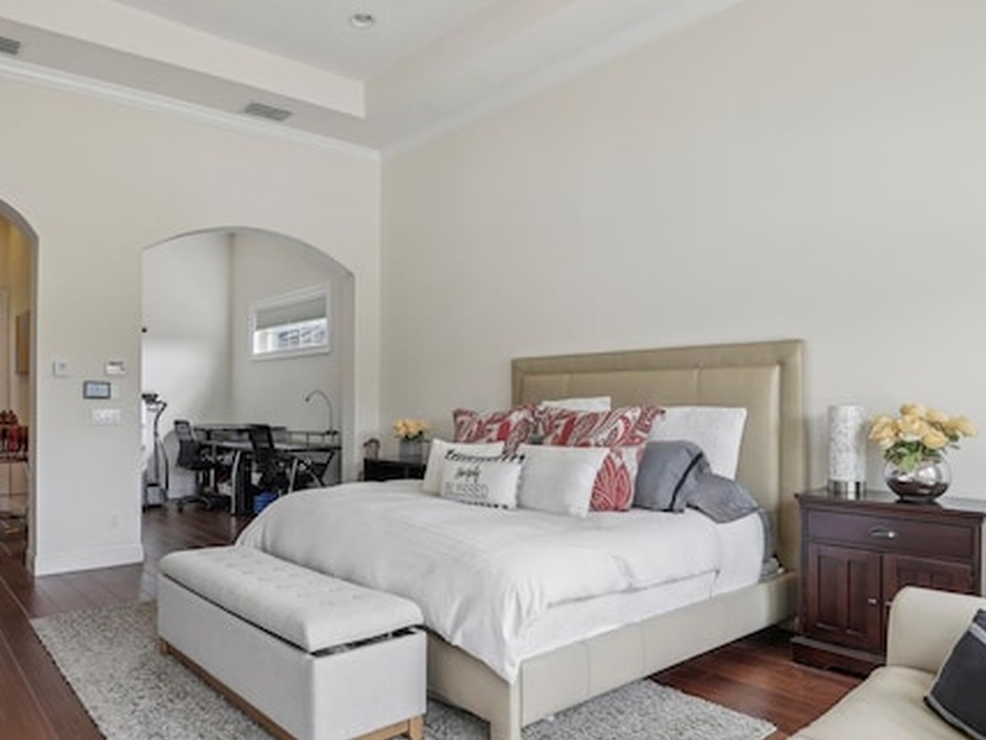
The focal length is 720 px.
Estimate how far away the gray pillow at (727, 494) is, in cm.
347.3
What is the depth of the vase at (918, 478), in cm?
307.1
